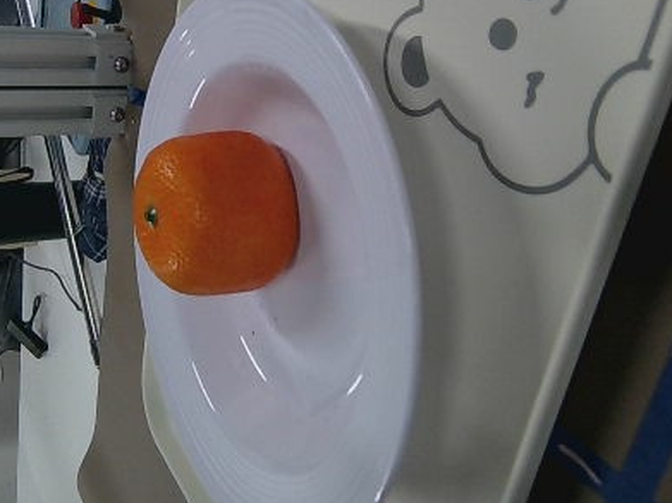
To get the orange at (215, 201) to the horizontal middle of the wrist-camera image, which way does it need to be moved sideways?
Answer: right
in the photo, does the orange at (215, 201) have to go down or up to get to the plate at (289, 378)?
Answer: down
Is the orange at (215, 201) narrow enough to fit in the gripper, which opens to 1 inch? Reply YES or NO.
Answer: NO
